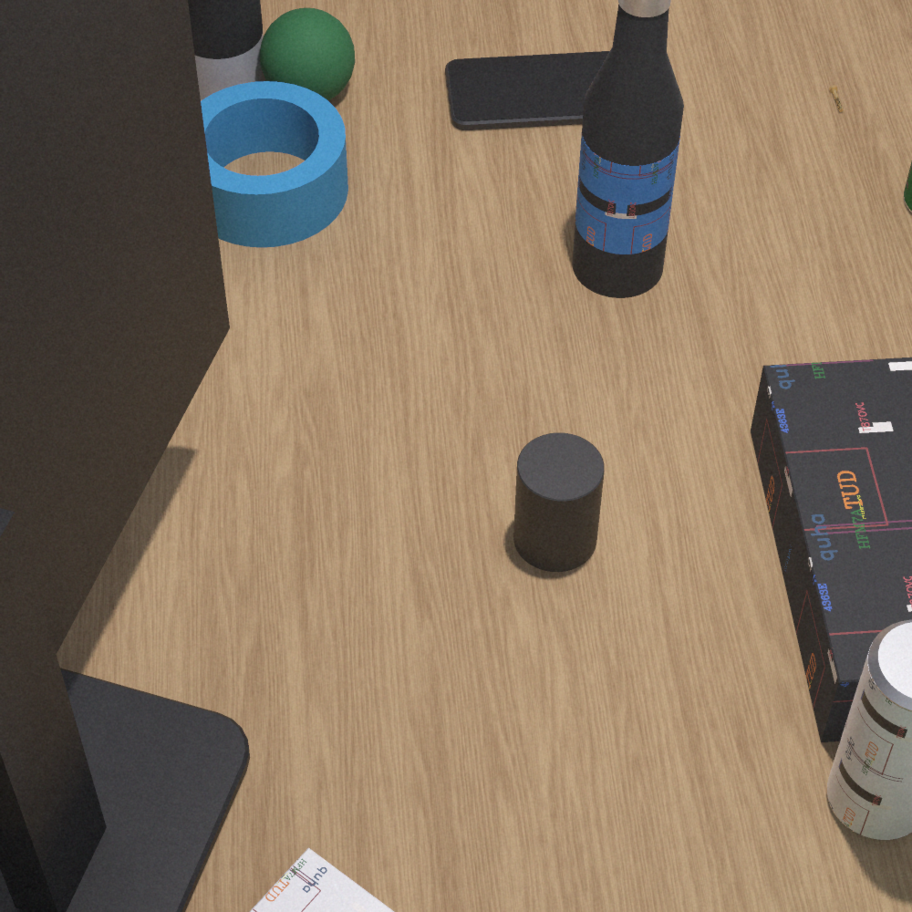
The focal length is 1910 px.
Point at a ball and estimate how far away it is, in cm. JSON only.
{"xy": [308, 52], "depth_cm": 130.1}
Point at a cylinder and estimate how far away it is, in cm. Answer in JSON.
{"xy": [557, 502], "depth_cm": 104.7}
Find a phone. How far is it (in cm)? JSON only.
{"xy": [520, 89], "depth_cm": 135.1}
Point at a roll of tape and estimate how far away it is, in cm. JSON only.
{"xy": [274, 129], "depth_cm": 130.5}
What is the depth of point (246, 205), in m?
1.234
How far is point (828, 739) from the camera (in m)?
1.026
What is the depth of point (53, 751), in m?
0.883
